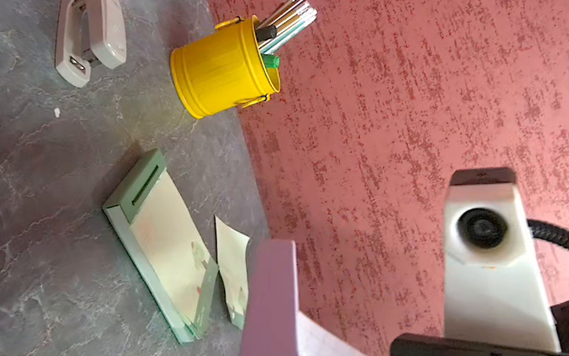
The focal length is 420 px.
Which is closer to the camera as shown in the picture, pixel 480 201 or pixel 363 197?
pixel 480 201

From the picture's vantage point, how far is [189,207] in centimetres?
47.4

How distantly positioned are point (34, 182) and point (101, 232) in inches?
2.66

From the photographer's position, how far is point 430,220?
0.751 meters

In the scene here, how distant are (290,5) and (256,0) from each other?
298 mm

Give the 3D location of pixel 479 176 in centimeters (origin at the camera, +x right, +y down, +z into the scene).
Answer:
(9.7, -0.2, 21.3)

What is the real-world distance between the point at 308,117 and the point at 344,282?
29.1 cm

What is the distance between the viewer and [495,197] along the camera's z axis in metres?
0.194

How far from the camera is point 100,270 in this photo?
30.7 cm

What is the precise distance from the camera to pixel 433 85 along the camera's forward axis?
732mm

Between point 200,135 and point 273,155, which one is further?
point 273,155

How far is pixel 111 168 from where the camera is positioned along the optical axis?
0.350 meters

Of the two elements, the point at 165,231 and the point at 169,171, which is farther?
the point at 169,171

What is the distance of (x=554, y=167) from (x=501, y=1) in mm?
272

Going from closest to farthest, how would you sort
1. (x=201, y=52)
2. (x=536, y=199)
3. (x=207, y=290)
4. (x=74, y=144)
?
1. (x=74, y=144)
2. (x=207, y=290)
3. (x=201, y=52)
4. (x=536, y=199)

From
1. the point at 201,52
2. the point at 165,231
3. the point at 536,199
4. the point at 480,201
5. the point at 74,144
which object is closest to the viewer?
the point at 480,201

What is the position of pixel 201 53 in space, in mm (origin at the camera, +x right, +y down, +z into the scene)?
(-103, -145, 503)

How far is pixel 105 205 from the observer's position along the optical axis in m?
0.324

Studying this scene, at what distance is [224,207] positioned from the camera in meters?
0.571

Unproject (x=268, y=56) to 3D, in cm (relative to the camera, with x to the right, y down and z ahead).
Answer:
(-2.1, -14.4, 51.1)

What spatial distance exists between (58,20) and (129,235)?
17.4 centimetres

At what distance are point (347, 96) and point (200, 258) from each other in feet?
1.461

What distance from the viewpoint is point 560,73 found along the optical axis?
69.3 cm
